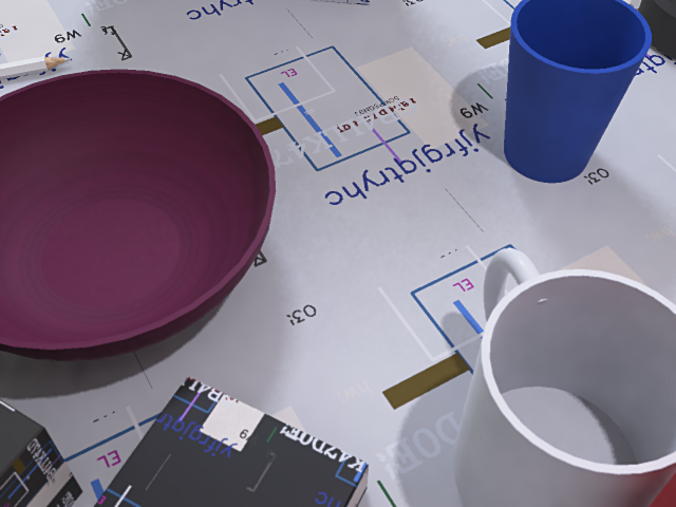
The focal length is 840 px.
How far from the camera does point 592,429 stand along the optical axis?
0.39 metres

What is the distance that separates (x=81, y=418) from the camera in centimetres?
39.3

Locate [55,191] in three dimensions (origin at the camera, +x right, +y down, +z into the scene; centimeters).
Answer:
(-15.8, -3.5, 47.0)

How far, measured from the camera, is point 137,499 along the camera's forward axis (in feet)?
1.11

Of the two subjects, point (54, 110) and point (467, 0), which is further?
point (467, 0)

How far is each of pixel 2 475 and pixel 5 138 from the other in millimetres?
216

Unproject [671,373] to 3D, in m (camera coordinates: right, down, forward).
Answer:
(0.132, 0.048, 0.334)

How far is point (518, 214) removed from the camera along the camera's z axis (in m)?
0.47

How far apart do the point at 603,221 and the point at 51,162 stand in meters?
0.31

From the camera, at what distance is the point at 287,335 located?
422 mm

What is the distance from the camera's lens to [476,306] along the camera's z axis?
1.420 feet

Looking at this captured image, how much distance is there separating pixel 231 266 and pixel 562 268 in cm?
17.5

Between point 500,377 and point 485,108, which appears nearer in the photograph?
point 500,377

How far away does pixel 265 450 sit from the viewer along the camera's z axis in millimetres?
353

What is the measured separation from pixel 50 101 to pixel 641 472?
0.36 metres

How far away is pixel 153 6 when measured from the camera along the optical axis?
0.59 meters

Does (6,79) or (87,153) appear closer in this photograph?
(87,153)
